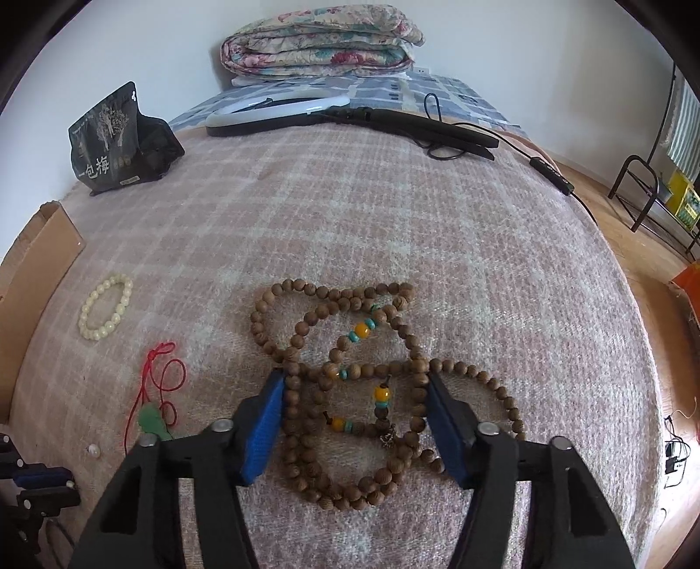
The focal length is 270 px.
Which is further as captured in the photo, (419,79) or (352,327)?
(419,79)

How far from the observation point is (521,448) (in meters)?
0.064

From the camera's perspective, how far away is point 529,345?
12.5 centimetres

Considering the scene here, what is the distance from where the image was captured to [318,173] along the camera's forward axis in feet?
0.728

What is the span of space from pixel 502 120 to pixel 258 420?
0.743 metres

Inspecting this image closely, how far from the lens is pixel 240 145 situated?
27.9 centimetres

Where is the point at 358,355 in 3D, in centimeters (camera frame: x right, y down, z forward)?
(0.3, 2.4, 12.4)

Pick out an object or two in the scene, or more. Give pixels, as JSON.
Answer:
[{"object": "wooden bead necklace", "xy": [350, 372]}]

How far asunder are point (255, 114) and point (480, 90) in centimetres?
136.0

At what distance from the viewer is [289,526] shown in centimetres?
8.0

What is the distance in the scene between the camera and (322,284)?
0.148m

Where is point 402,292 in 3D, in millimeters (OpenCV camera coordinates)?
(26, -6, 141)

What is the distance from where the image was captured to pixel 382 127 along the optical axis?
0.941ft

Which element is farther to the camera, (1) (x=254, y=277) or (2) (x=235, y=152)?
(2) (x=235, y=152)

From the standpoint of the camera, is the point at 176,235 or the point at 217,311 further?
the point at 176,235

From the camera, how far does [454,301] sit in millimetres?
141

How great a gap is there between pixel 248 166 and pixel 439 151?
21.0 cm

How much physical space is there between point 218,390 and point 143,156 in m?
0.316
